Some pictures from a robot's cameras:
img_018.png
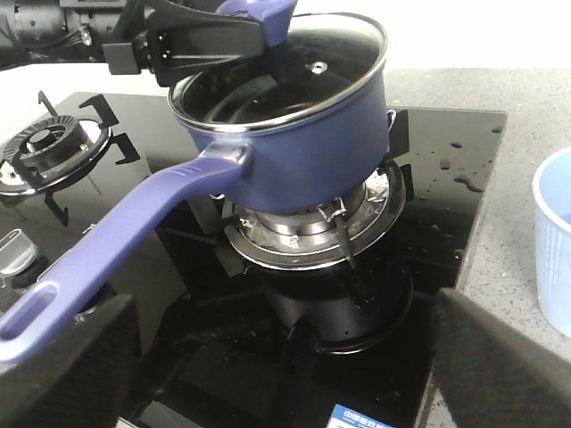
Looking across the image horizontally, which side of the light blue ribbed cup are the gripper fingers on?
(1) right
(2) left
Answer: (2) left
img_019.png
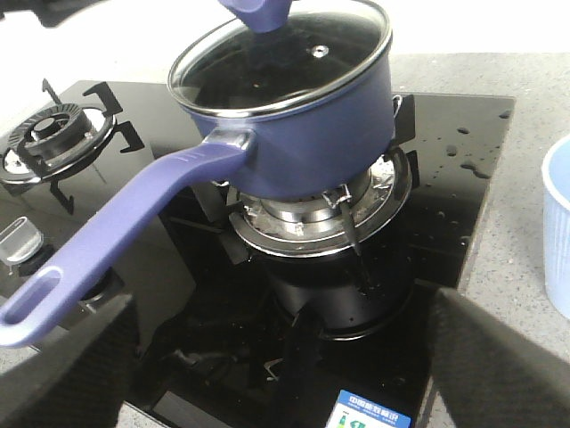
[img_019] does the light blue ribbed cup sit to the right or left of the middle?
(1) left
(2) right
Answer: (2) right
